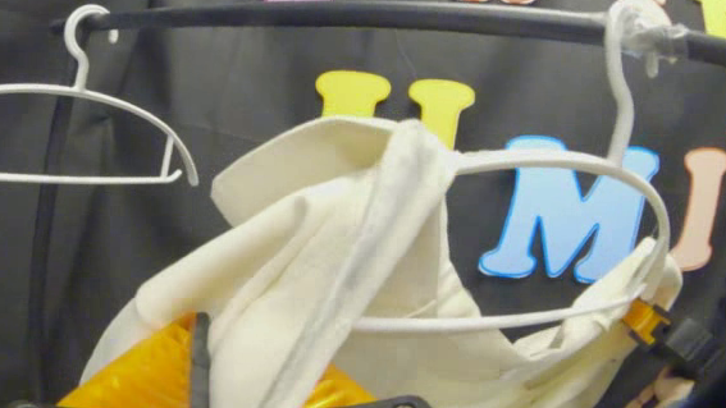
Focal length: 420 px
[request] Which one is farther, camera-wise: the surface at (156, 311) or the surface at (196, 46)? Reply in plain English.
[reply] The surface at (196, 46), by depth.
[request] How far is the surface at (537, 255) from me, looking through this camera? Reply in plain English.
[reply] Approximately 0.793 m.
[request] Q: distance between the surface at (196, 46) and the surface at (156, 311)? Reply in plain English.
[reply] ~0.964 m
[request] How far is the surface at (549, 100) from where the picture was taken? Reply in plain English.
[reply] The surface at (549, 100) sits about 0.831 m away.
[request] At what distance from the camera does the surface at (85, 200) appear? Reply in plain English.
[reply] Its depth is about 0.871 m.
[request] What distance separates the surface at (77, 325) from the camera? Reply in plain English.
[reply] It's about 0.893 m away.
[request] i need the depth for the surface at (154, 100)
Reply in plain English.
[reply] That's 0.889 m.
[request] How far is it from the surface at (154, 100) over to the surface at (77, 325)? Reply in plain English.
[reply] My estimate is 0.753 m.
